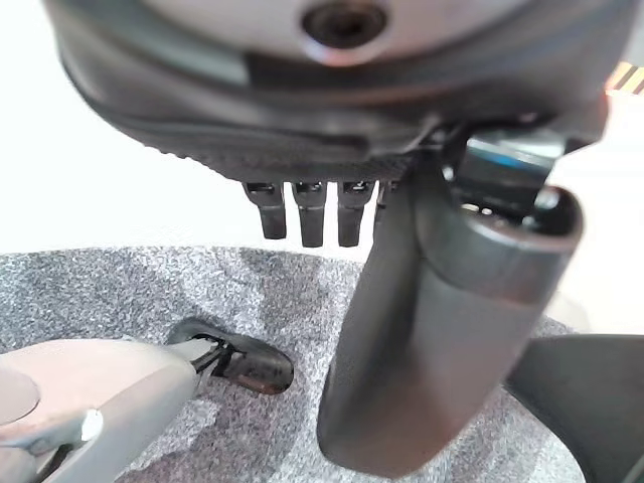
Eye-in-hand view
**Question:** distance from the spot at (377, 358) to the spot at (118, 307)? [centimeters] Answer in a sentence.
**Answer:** The direct distance between the spot at (377, 358) and the spot at (118, 307) works out to 48.8 cm.

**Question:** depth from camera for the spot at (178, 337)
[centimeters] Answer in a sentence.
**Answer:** From the lens, the spot at (178, 337) is about 42.5 cm away.

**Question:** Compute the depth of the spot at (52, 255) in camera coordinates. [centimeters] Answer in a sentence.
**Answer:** In camera coordinates, the spot at (52, 255) has a depth of 42.2 cm.

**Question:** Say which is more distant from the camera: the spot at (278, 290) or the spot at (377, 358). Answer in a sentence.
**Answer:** Between the spot at (278, 290) and the spot at (377, 358), the greater distance from the camera belongs to the spot at (278, 290).

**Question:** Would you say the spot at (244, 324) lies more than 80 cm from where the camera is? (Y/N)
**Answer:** N

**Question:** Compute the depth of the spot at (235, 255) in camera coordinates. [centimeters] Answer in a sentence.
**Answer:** The camera sees the spot at (235, 255) at a depth of 46.8 cm.

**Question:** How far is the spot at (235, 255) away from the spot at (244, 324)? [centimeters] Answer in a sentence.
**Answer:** The segment joining the spot at (235, 255) and the spot at (244, 324) has a length of 10.6 cm.

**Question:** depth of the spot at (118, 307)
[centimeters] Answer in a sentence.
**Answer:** The depth at the spot at (118, 307) is 43.1 cm.

